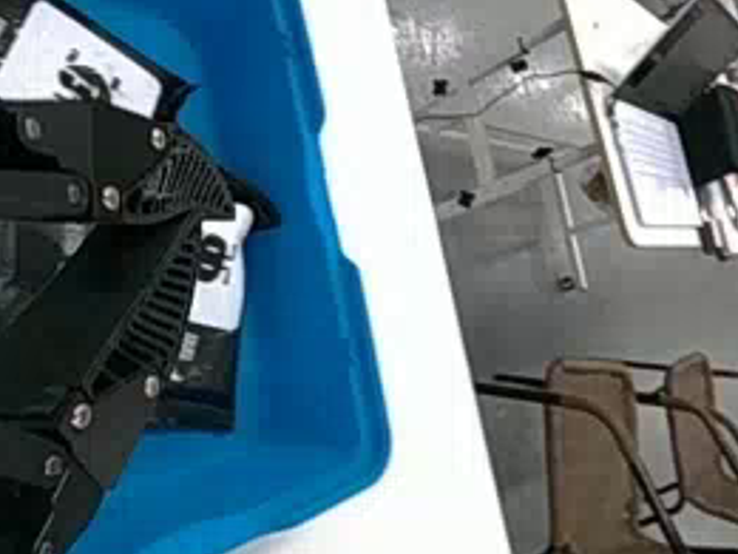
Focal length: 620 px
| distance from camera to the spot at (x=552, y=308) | 219.7 cm |
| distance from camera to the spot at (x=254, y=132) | 37.2 cm |
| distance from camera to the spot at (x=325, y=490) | 30.9 cm |
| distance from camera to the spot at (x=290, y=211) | 35.8 cm |
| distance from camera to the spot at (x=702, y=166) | 128.3 cm |
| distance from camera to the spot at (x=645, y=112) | 118.8 cm |
